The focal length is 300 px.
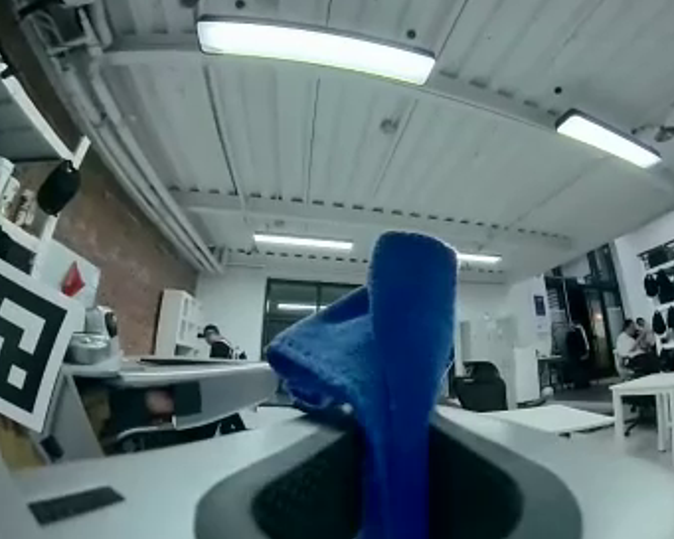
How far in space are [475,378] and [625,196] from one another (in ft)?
9.982

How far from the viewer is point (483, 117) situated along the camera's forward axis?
198.6 centimetres

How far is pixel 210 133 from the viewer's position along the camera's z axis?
2.453 m

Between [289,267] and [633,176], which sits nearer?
[633,176]

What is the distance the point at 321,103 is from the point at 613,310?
630.7 cm

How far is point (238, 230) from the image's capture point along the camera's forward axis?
13.657 feet

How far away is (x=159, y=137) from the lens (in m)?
2.484

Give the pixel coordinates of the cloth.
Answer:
(394,413)

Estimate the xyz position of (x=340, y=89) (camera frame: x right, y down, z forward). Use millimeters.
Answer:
(-12, -1284, 1949)

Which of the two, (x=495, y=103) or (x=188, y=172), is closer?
(x=495, y=103)

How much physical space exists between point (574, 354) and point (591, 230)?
2419 millimetres

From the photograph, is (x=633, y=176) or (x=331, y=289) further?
(x=331, y=289)

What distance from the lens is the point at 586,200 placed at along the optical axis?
2.735 m

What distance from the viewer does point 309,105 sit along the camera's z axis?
2118 mm

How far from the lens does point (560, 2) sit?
1.010 meters

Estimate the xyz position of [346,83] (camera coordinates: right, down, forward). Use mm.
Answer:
(27, -1299, 1892)

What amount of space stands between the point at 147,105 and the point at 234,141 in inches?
31.14

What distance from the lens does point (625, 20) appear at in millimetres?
916
